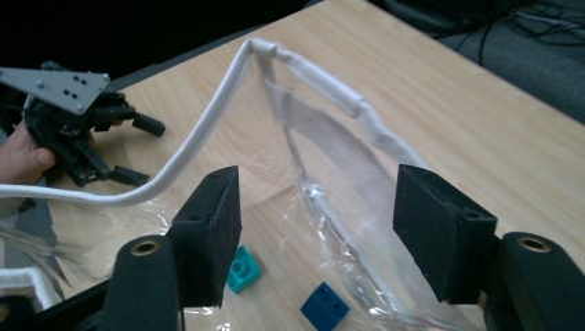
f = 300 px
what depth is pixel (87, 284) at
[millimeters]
Its depth is about 309 millimeters.
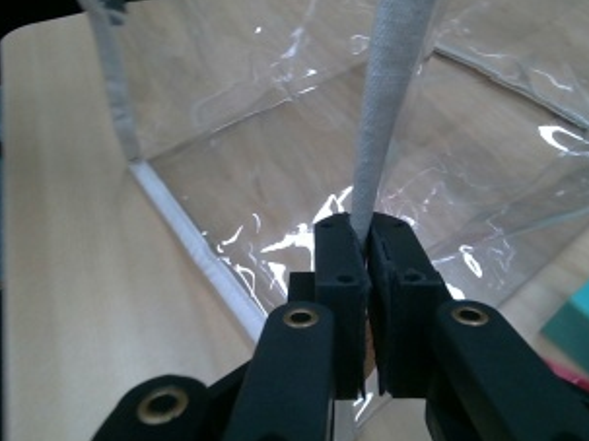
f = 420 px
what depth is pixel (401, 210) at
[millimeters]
Its depth is about 231 millimeters.
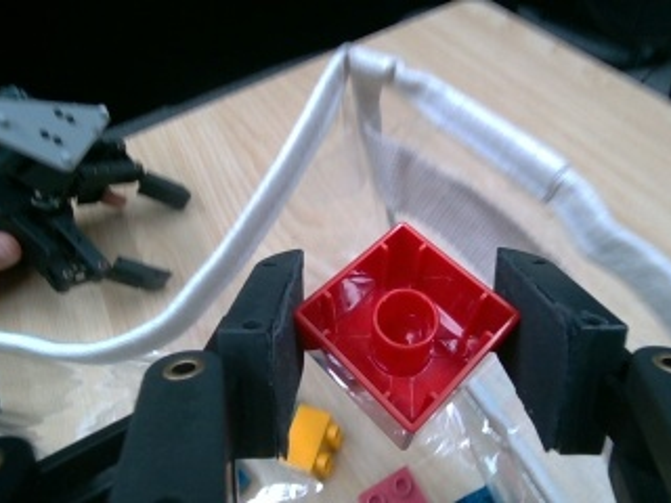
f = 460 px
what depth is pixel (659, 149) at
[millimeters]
Its depth is about 373 millimeters.
